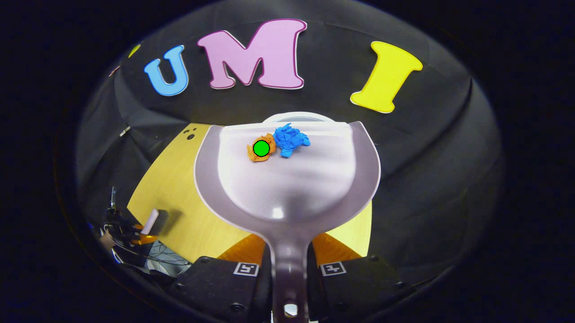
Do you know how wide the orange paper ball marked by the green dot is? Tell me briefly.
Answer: Probably around 4 centimetres.
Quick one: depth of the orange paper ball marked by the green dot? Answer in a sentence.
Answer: It's roughly 17 centimetres from the lens.
